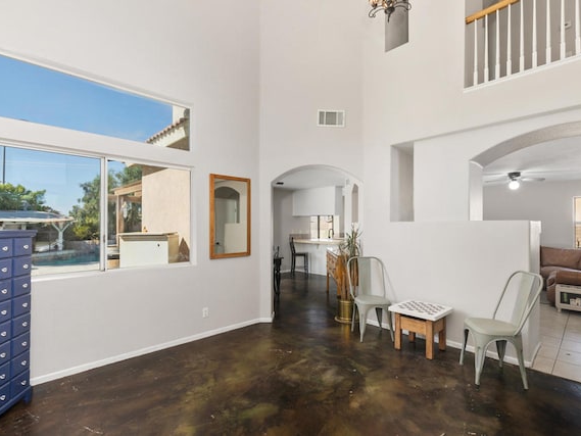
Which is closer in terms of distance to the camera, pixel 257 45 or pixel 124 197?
pixel 124 197

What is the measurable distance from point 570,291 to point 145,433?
6305 millimetres

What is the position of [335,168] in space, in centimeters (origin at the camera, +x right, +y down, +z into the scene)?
(71, -76, 454)

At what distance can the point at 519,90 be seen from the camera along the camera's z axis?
308 cm

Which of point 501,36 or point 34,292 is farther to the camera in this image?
point 501,36

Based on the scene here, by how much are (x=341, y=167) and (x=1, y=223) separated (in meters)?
3.92

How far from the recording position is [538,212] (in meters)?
7.04

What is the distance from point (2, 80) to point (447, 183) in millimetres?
4820

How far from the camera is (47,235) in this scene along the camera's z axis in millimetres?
2973

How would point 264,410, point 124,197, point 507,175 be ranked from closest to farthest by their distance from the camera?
point 264,410, point 124,197, point 507,175

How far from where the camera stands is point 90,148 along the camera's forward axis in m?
3.10

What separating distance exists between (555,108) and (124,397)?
15.9ft

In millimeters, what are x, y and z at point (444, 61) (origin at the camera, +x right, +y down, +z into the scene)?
(1972, -1993, 3670)

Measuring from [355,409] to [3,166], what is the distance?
12.3 feet

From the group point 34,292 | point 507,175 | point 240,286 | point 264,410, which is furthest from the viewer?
point 507,175

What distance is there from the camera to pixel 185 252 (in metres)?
3.84

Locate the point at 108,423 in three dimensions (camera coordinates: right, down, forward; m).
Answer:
(-1.35, 1.53, 2.23)

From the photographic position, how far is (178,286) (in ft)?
12.1

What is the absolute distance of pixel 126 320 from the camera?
129 inches

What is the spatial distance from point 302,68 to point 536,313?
4447 millimetres

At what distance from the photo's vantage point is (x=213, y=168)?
3981 millimetres

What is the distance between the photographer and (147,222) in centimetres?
361
